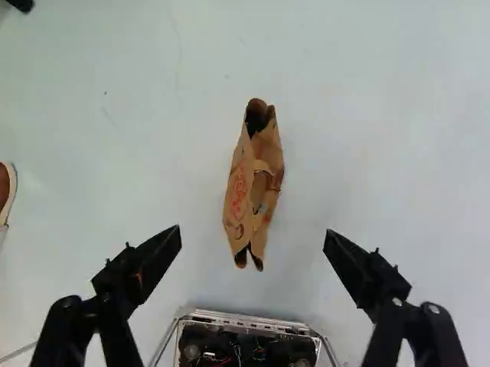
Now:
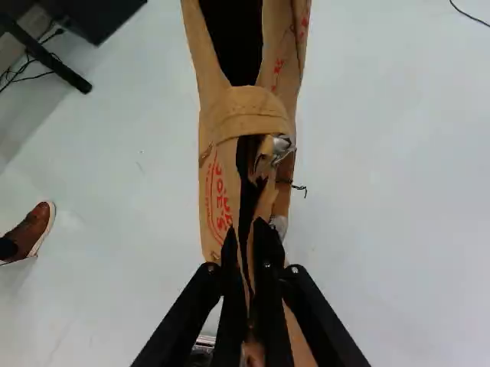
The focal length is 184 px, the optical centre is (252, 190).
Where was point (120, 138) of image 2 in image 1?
[75, 73]
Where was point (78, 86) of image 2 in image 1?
[17, 3]
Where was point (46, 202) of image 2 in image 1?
[3, 165]
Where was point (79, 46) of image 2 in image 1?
out of view
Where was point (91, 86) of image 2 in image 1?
[32, 3]
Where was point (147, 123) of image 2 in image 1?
[107, 49]
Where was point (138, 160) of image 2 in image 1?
[102, 104]
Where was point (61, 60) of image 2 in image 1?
out of view
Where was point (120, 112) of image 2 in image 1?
[71, 35]
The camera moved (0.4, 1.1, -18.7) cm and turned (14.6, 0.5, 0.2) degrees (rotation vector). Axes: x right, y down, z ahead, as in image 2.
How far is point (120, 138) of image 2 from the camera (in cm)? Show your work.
In image 1: (75, 73)
Lens distortion: too large to triangulate
Depth by eye: about 94.4 cm
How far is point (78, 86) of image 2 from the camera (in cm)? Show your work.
In image 1: (17, 3)
Lens distortion: too large to triangulate
Depth by eye: about 96.1 cm
